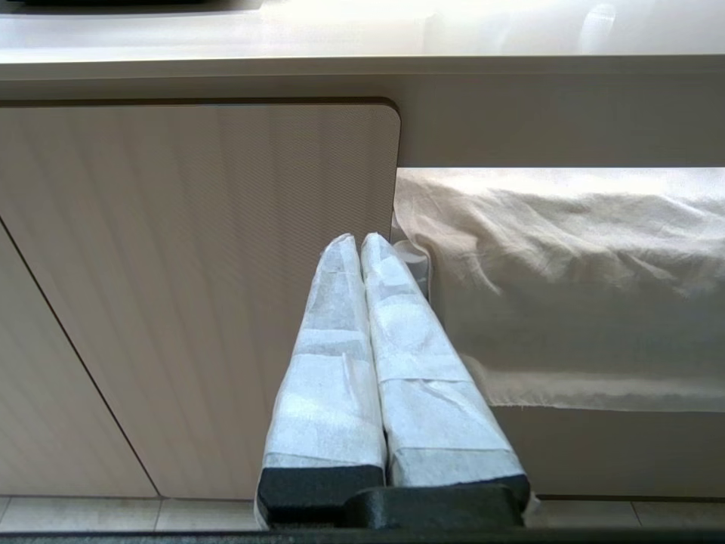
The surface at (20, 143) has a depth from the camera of 16.9 inches.
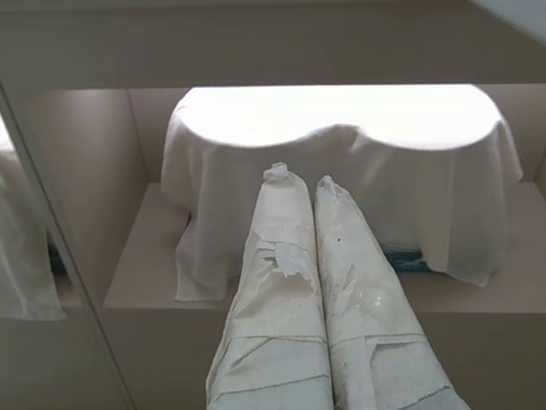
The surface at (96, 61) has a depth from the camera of 21.9 inches.
